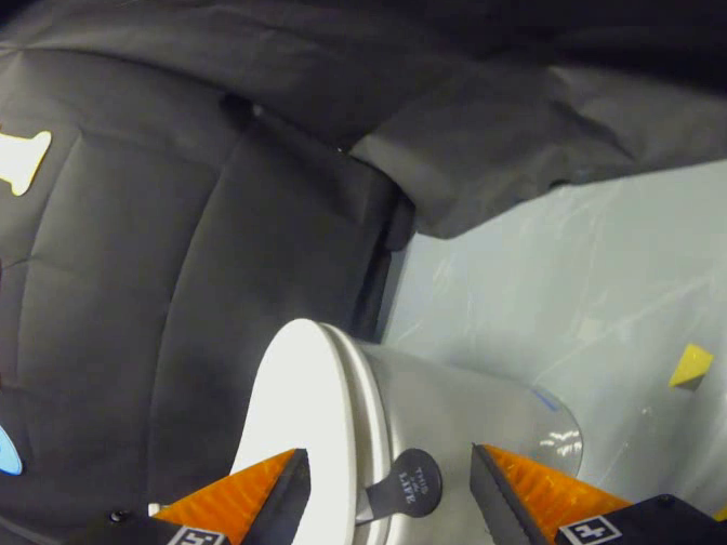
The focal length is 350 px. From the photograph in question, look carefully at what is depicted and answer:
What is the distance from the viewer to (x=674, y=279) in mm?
345

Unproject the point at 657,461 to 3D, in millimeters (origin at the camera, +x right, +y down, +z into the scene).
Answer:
(368, 261, 266)

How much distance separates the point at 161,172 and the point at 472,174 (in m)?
0.646

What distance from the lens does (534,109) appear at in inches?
19.95

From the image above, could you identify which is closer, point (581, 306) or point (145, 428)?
point (581, 306)

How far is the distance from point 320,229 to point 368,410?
0.615 meters

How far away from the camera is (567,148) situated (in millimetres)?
534

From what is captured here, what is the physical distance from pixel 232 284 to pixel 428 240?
1.561 ft

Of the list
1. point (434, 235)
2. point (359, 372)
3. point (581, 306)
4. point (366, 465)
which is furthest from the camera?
point (434, 235)

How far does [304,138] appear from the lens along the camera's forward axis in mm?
769

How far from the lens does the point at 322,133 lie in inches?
30.27

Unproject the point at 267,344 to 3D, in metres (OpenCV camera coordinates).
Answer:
(-0.207, 0.172, 0.725)

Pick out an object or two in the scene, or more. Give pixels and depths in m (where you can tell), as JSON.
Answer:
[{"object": "glossy grey floor", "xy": [619, 273], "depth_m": 0.428}, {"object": "white toilet bowl", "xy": [489, 413]}, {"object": "yellow tape scrap", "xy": [690, 364]}]

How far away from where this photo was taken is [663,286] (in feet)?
1.171

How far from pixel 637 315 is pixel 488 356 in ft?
0.929

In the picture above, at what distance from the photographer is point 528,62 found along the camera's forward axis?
0.411 m

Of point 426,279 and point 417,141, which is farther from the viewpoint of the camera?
point 426,279

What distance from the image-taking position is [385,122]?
2.242ft
